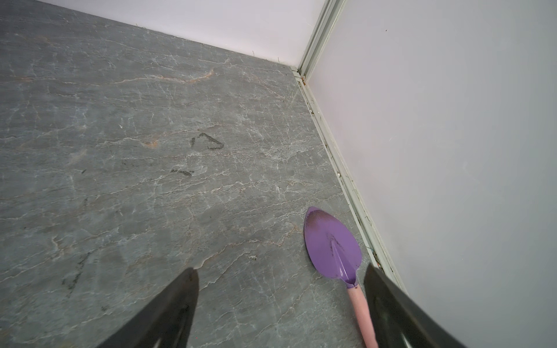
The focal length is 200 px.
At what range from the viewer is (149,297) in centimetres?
18.8

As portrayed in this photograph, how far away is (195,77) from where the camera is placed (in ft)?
1.279

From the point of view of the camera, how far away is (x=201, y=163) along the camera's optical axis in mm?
289

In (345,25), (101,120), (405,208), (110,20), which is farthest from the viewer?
(345,25)

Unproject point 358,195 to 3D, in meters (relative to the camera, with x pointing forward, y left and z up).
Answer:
(0.440, -0.174, -0.058)

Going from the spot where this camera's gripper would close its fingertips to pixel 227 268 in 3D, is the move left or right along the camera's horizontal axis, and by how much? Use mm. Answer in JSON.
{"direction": "left", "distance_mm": 61}

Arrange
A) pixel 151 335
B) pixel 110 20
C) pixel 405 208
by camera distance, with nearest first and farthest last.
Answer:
pixel 151 335 → pixel 405 208 → pixel 110 20

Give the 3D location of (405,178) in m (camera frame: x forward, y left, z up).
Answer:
(0.350, -0.222, -0.018)

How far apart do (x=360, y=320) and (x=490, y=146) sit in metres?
0.261

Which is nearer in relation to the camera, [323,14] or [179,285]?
[179,285]

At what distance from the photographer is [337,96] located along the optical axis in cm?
50.5

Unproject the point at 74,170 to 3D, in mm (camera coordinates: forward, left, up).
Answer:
(225, 238, -4)

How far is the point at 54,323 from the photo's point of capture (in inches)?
6.30

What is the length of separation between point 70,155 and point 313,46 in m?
0.563

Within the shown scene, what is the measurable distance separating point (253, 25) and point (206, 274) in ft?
1.740

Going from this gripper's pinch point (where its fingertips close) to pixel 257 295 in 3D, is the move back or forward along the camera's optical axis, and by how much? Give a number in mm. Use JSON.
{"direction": "forward", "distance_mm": 128}

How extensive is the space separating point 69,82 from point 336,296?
46.9 cm

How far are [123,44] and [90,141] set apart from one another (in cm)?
23.0

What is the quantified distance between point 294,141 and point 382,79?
21.0 cm

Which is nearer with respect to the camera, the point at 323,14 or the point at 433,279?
the point at 433,279

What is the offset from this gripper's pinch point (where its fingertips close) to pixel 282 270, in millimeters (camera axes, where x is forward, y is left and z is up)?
(152, -2, -71)

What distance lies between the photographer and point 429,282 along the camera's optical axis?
0.315 metres

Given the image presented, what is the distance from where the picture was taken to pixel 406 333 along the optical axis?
6.4 cm

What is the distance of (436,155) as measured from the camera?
307 millimetres

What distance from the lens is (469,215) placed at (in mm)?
270

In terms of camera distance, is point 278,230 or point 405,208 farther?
point 405,208

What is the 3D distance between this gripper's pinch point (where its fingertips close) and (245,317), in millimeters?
153
